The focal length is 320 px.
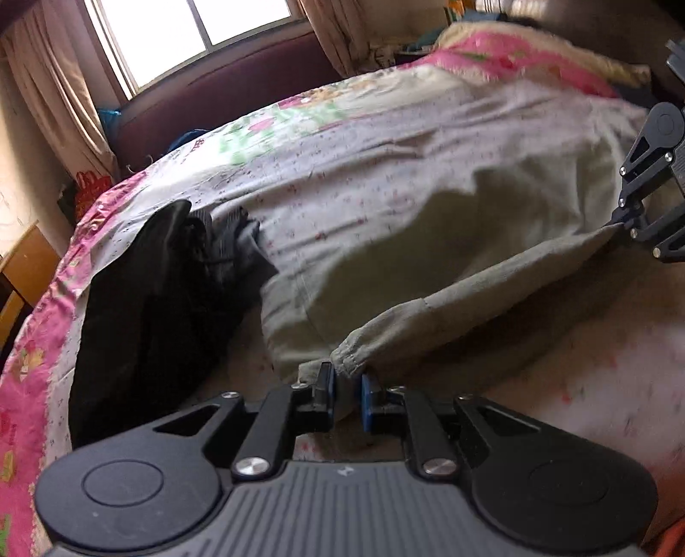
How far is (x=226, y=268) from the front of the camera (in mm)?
262

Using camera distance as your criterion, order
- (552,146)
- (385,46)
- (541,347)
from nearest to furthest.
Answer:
(541,347), (552,146), (385,46)

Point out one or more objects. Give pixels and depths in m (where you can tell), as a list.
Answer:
- dark red sofa (223, 94): 1.659 m
- white floral sheet (385, 129): 0.519 m
- olive-green pants (385, 240)
- pink pillow (514, 56): 0.622 m

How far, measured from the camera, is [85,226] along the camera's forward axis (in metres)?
0.81

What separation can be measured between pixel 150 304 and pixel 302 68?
6.893 feet

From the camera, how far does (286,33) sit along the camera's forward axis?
157.8cm

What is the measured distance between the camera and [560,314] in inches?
6.90

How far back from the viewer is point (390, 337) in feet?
0.50

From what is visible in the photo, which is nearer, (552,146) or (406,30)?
(552,146)

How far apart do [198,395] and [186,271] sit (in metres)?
0.10

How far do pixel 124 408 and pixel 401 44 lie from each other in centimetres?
217.6

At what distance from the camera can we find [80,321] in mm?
380

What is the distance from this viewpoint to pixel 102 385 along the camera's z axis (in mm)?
212

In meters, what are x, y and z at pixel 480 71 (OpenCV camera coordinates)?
(0.383, -0.623, 0.665)

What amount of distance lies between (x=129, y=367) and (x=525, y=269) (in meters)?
0.28

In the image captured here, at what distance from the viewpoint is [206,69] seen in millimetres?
1594

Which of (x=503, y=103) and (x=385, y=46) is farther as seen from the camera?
(x=385, y=46)

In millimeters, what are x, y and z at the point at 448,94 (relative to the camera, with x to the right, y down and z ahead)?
(247, -470, 611)
